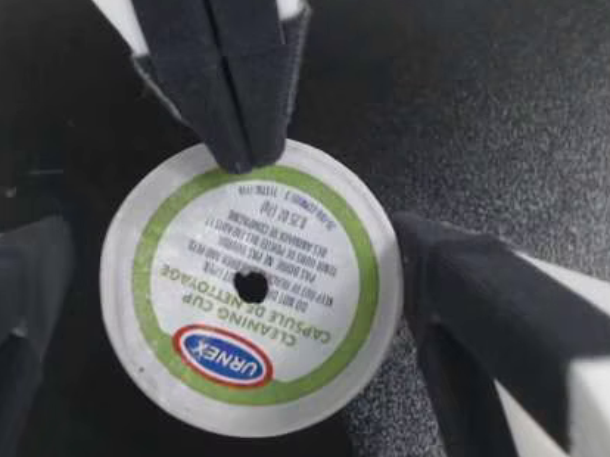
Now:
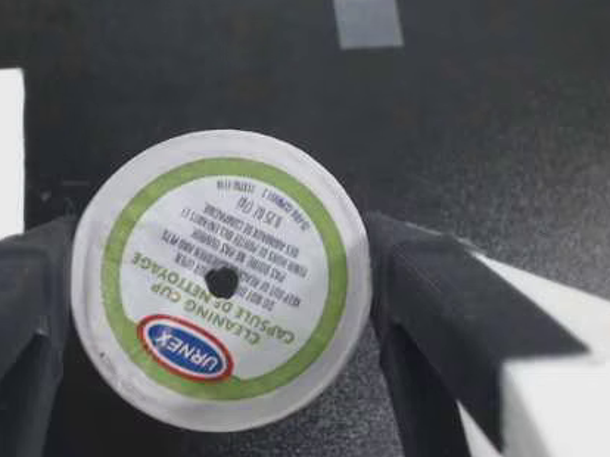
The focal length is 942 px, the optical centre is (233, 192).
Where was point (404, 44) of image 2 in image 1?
out of view
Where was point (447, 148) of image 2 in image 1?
[519, 81]
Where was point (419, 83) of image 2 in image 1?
out of view
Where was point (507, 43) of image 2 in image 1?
out of view
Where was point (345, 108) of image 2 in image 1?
[382, 41]
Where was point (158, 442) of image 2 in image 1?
out of view
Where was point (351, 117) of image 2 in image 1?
[391, 52]
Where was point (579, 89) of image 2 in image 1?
out of view
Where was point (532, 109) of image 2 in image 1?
out of view
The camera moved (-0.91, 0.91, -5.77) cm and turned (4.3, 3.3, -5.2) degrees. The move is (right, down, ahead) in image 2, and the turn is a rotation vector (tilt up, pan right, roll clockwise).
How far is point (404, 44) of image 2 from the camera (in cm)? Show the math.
Match in image 1: out of view, so can't triangulate
Depth ~ 28.0 cm
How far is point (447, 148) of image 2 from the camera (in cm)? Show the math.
Match in image 1: (519, 81)
Lens distortion: small
Without the rotation = (519, 81) rotated by (-4.3, -3.3, 5.2) degrees = (465, 177)
Disparity in y = 177 - 148 = 29 px
Pixels from centre = 177 - 192 = -15 px
Depth = (focal length * move down - pixels from centre * move ahead) / disparity = (942 * 0.91 - (-15) * (-5.77)) / 29 = (857.22 - 86.55) / 29 = 770.67 / 29 = 26.6 cm
